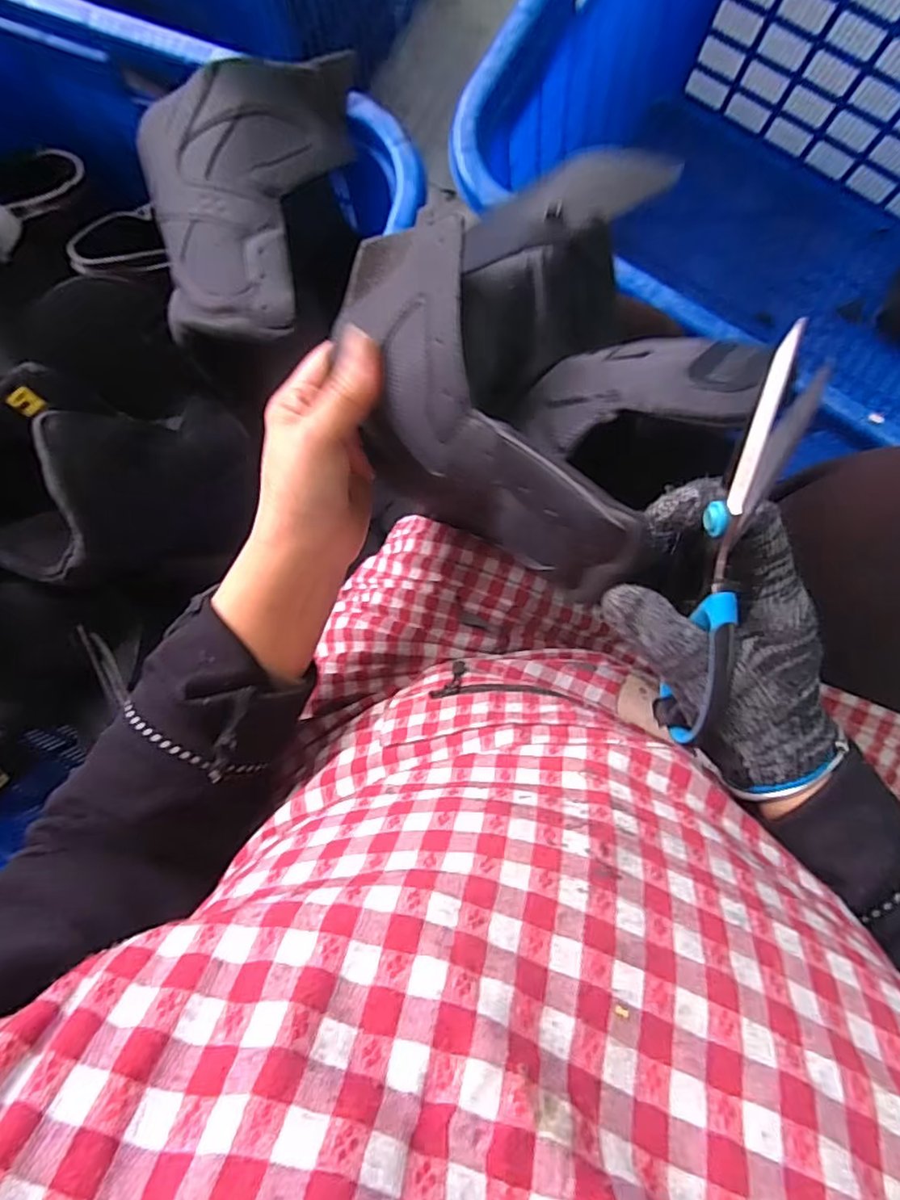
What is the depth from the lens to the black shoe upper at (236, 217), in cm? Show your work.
Edge pixels: (243, 56), (243, 341)
Real size parallel to the image plane ≈ 22.2 cm
Size in the image = 341 − 56 = 285 px
Focal length ≈ 610 px
Depth = focal length × real size ÷ size in the image = 610 × 22.2 ÷ 285 = 47.5 cm
